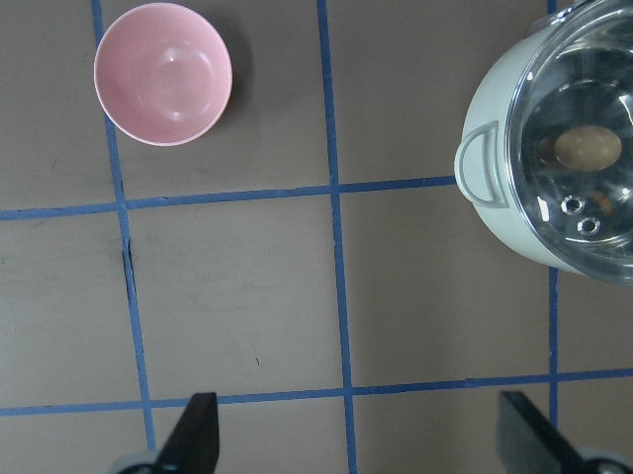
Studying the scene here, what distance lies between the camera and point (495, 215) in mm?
434

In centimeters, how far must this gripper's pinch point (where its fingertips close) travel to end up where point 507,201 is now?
28.4

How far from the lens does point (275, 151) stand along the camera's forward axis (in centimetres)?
50.3

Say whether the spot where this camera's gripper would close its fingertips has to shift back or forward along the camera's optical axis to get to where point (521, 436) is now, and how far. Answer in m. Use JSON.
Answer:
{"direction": "back", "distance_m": 0.033}

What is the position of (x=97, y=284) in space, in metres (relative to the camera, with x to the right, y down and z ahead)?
(-0.257, 0.056, 0.526)

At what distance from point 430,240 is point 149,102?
340mm

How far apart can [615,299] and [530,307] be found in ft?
0.317

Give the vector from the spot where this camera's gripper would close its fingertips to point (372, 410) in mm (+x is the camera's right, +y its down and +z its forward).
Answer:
(49, 148, 381)

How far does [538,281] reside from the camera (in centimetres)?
51.7

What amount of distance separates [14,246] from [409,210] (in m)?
0.452

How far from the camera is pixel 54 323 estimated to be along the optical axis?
1.749 feet

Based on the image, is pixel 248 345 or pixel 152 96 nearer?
pixel 152 96

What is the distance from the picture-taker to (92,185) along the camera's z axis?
0.511m

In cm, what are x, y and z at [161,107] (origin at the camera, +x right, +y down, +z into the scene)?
(-17.0, -13.8, 48.9)

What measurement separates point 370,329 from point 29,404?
41.9cm

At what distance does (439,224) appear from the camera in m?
0.511

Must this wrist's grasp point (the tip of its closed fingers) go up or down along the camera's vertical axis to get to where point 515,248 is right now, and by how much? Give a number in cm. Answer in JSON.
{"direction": "up", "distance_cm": 4.6}

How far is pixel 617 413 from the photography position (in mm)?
537

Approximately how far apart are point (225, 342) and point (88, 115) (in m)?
0.296

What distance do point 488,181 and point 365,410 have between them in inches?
12.03

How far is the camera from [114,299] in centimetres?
52.8

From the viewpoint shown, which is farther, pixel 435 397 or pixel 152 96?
pixel 435 397

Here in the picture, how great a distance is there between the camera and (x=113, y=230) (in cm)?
51.7

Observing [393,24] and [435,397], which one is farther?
[435,397]

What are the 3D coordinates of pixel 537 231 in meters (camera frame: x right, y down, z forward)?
(0.180, -0.004, 0.381)
